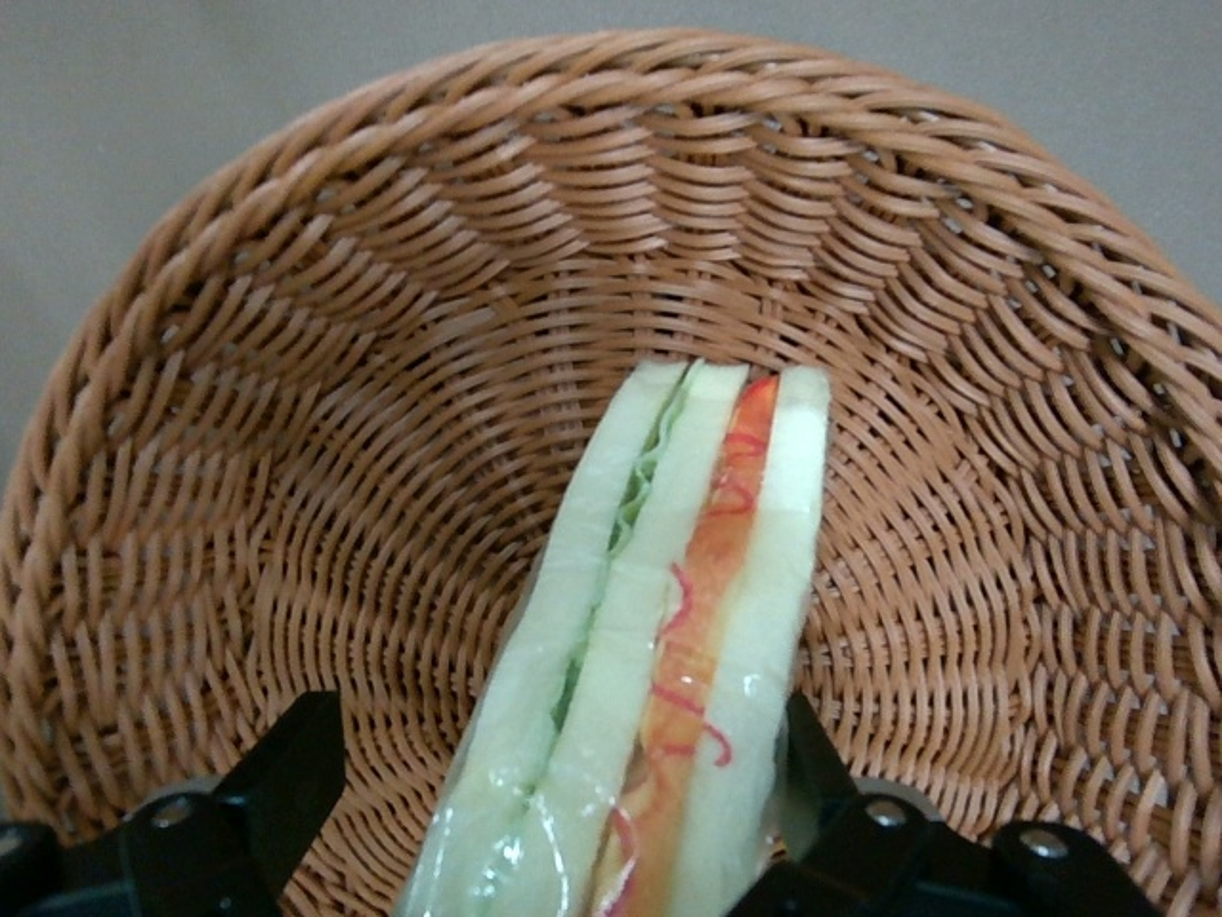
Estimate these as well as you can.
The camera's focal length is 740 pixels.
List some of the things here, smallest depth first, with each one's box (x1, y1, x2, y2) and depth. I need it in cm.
1. wrapped sandwich: [395, 363, 829, 917]; 11.9 cm
2. brown wicker basket: [0, 32, 1222, 915]; 19.8 cm

